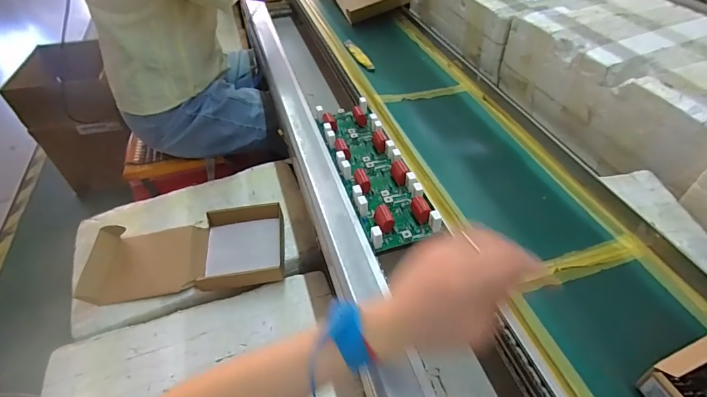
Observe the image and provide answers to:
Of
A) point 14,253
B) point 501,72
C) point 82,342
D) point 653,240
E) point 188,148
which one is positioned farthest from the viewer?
point 14,253

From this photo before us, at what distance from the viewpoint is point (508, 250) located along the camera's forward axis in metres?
0.273

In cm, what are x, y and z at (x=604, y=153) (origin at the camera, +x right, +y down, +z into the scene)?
(43.3, -7.8, 66.5)

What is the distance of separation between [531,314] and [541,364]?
0.148ft

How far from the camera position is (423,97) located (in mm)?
678

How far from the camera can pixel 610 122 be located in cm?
63.9

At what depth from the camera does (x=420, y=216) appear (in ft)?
1.532

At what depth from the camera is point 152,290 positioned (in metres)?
0.678

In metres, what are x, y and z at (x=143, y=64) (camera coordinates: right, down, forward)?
(-0.479, -0.304, 0.877)

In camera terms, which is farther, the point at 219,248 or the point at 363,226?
the point at 219,248

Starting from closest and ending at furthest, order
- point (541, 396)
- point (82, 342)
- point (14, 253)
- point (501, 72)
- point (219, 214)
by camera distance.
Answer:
point (541, 396)
point (82, 342)
point (219, 214)
point (501, 72)
point (14, 253)

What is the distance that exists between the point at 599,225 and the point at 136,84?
95.5cm

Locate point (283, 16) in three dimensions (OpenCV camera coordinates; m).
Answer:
(-0.229, -0.593, 1.252)

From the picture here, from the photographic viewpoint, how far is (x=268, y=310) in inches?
25.69

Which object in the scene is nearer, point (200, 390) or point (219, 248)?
point (200, 390)

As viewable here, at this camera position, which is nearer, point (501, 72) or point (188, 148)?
point (501, 72)

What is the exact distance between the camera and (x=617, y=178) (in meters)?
0.550

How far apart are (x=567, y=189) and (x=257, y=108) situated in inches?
28.80

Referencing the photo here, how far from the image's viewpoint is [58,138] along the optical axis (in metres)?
1.515

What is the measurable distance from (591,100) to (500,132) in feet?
0.649

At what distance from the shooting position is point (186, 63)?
90.1 cm

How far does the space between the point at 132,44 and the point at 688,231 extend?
105.1 centimetres

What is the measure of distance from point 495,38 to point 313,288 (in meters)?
0.667
